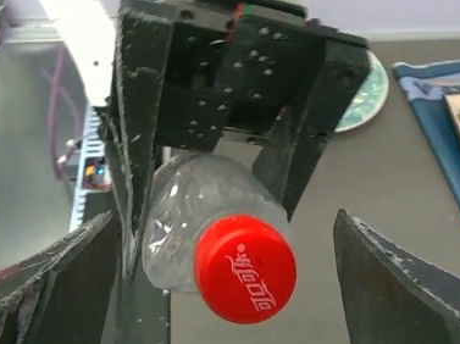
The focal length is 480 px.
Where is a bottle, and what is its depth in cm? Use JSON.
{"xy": [216, 231], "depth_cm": 13.9}
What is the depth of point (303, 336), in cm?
55.1
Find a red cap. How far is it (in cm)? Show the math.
Position in the image: (245, 264)
Opposite edges: (245, 216), (245, 323)
Apparent span = 323 - 216 = 107 px
Actual span ≈ 3.1 cm
Depth = focal length · actual span / apparent span = 480 · 3.1 / 107 = 13.9 cm
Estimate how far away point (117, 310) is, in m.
0.558
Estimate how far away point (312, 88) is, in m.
0.208
